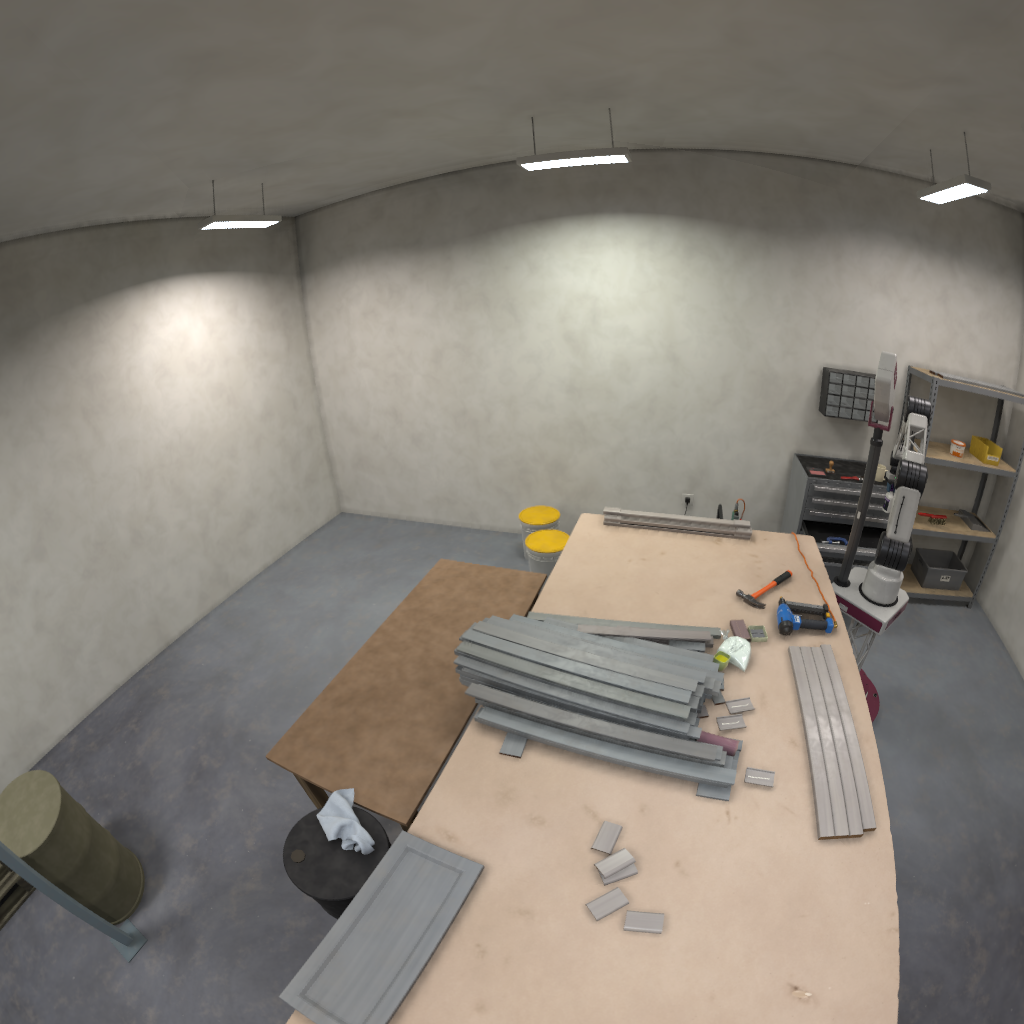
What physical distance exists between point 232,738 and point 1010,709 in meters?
4.49

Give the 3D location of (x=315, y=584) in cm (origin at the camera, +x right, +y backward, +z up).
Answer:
(-151.6, -345.6, -55.9)

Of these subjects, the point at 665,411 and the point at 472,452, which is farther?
the point at 472,452

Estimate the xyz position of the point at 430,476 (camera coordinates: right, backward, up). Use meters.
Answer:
(-0.697, -4.048, 0.304)

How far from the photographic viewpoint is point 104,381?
7.025ft

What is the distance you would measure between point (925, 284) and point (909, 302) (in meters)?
0.19

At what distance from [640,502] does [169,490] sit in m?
3.43

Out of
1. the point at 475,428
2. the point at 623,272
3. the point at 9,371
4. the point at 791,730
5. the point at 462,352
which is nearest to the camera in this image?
the point at 791,730

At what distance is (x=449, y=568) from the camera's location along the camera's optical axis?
2.27 metres

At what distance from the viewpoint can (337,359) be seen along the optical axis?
12.650 feet

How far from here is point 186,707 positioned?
2256mm

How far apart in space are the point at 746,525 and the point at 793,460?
48.37 inches

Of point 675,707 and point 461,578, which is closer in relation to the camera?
point 675,707

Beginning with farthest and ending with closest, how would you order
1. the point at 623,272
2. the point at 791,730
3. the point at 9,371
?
the point at 623,272 > the point at 9,371 > the point at 791,730

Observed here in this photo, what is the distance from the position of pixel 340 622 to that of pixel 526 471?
70.31 inches

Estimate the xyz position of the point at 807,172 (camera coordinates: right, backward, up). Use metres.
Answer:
(1.845, -2.053, 2.119)

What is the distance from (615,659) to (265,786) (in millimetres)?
1805

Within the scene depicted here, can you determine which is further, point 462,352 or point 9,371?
point 462,352

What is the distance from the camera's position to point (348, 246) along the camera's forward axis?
3.34m

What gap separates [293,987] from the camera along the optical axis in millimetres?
561

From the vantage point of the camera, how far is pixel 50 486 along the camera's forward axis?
1873 millimetres

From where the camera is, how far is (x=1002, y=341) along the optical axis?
1.90 meters

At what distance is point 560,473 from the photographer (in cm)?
361.4
